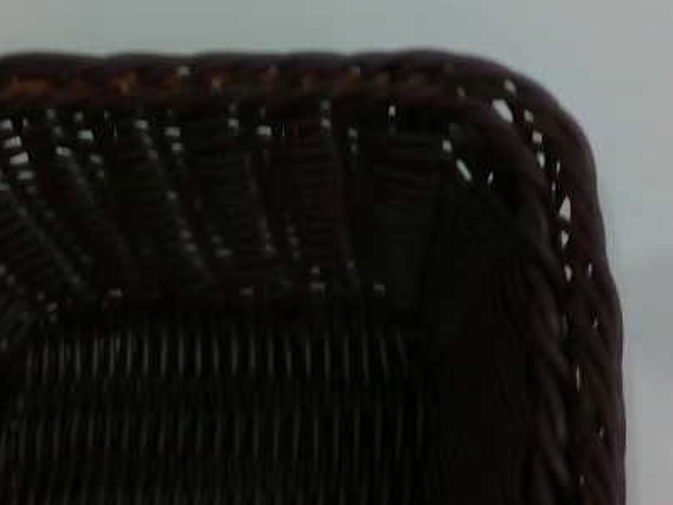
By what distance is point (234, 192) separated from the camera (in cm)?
29.0

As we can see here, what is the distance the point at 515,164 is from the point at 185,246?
0.398 feet

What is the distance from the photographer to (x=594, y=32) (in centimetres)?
36.8

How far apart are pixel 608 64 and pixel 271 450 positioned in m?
0.177

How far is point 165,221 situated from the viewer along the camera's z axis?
1.006 feet

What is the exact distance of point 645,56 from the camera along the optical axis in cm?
36.0

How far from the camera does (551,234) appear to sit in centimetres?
23.2

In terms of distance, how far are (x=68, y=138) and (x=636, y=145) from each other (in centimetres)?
18.7

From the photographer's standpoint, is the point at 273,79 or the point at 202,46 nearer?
the point at 273,79

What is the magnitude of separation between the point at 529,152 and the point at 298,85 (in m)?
0.059

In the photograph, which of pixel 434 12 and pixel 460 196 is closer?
pixel 460 196

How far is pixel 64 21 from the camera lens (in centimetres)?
41.3

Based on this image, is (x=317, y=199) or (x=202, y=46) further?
(x=202, y=46)

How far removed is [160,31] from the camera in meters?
0.403

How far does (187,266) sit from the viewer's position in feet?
1.077

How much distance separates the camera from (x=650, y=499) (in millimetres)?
300

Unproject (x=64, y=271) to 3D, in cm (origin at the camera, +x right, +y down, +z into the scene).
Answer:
(-9.1, 0.6, 33.5)

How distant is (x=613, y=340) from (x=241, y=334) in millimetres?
146

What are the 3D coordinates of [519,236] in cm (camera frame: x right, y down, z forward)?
(4.2, -0.4, 23.7)

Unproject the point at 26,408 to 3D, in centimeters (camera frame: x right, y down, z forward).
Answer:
(-10.4, 5.2, 33.7)

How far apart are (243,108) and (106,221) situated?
0.248ft
